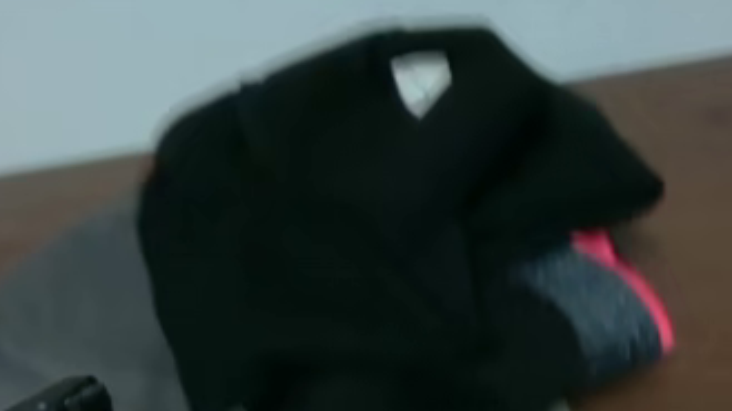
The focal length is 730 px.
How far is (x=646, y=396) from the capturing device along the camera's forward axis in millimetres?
337

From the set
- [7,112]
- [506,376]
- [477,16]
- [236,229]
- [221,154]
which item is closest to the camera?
[506,376]

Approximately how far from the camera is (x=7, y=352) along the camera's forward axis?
336 millimetres

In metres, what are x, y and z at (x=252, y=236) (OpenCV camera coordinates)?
(-0.045, 0.012, 0.302)

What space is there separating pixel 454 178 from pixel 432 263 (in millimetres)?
39

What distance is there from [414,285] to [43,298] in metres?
0.186

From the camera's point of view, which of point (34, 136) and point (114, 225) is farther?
point (34, 136)

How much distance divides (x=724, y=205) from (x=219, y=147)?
30.9cm

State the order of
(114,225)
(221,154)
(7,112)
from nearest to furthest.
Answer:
(221,154) < (114,225) < (7,112)

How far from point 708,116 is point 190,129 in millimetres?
382

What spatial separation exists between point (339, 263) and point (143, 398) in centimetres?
10.6

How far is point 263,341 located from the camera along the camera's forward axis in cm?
28.3

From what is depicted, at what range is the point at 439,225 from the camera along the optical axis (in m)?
0.293

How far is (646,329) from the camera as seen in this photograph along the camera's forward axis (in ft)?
0.984

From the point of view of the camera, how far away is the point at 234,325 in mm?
288

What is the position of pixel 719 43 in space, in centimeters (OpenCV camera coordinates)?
(30.8, -14.1, 58.9)

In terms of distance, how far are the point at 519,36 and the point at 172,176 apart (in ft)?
1.209

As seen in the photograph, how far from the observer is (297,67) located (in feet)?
1.184

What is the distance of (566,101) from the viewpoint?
351mm

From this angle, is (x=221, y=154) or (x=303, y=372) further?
(x=221, y=154)

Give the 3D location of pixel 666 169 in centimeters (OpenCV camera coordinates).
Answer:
(20.8, -2.4, 48.0)

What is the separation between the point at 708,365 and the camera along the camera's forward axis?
0.341 metres

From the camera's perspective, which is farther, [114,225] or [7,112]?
[7,112]
